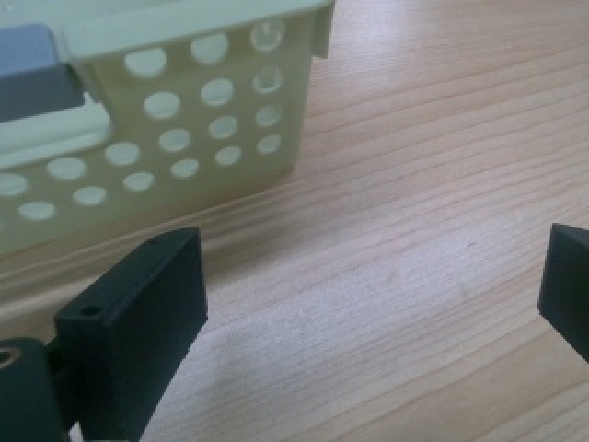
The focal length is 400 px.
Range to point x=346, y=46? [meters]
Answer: roughly 0.207 meters
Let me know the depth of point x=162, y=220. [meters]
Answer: roughly 0.156 meters
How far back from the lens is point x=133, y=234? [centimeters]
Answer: roughly 15.3 centimeters
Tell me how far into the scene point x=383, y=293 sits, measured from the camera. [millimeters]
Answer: roughly 144 millimeters
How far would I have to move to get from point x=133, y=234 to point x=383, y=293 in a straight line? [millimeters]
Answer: roughly 95 millimeters
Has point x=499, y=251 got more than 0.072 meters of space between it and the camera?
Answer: yes
